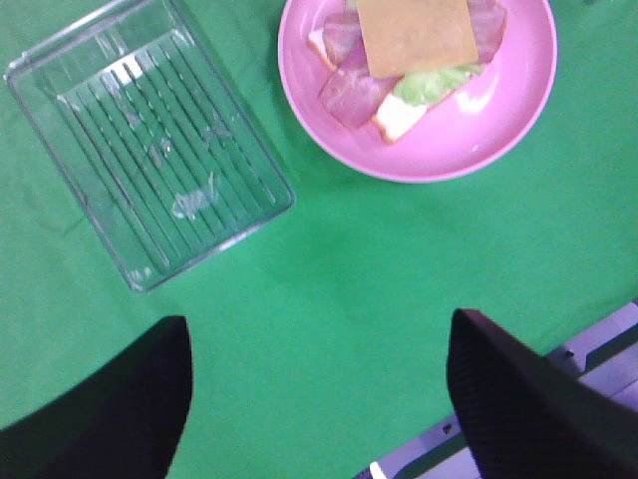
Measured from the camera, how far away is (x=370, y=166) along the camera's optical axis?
1.238 ft

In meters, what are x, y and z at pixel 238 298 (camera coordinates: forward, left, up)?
(0.395, 0.063, -0.065)

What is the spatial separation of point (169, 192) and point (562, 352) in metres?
0.340

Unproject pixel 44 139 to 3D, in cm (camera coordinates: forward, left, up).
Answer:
(39.9, 21.9, 6.3)

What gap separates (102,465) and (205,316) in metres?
0.329

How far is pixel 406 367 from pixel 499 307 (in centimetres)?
8.9

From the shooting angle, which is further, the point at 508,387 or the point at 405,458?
the point at 405,458

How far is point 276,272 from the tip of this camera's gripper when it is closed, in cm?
27.8

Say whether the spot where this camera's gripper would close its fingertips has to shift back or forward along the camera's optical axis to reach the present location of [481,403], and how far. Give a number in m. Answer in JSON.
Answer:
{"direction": "back", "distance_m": 0.019}

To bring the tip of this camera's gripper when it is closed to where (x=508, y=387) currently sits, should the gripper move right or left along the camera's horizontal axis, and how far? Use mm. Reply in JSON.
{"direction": "right", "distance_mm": 35}

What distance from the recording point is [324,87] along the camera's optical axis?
0.376 meters

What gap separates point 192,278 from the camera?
1.298 feet

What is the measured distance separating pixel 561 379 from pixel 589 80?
0.391 m

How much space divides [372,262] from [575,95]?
21.4cm

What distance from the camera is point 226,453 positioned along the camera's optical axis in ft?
1.283

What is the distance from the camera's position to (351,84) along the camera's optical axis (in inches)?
14.71

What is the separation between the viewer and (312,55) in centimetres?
39.7

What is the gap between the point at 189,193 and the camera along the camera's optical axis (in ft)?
1.300

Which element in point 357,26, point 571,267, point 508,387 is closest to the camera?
point 508,387

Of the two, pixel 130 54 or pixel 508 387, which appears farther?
pixel 130 54

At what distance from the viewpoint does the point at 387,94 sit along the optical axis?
1.227 feet

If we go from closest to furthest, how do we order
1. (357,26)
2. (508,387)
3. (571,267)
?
(508,387)
(357,26)
(571,267)

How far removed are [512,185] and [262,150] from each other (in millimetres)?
205

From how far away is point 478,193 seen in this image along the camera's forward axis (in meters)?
0.400

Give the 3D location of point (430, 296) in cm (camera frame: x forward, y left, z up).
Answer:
(39.6, -9.1, -6.4)

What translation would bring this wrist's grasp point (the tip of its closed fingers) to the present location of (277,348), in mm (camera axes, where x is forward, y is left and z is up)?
(273, 31, -73)

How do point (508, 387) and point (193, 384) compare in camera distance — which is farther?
point (193, 384)
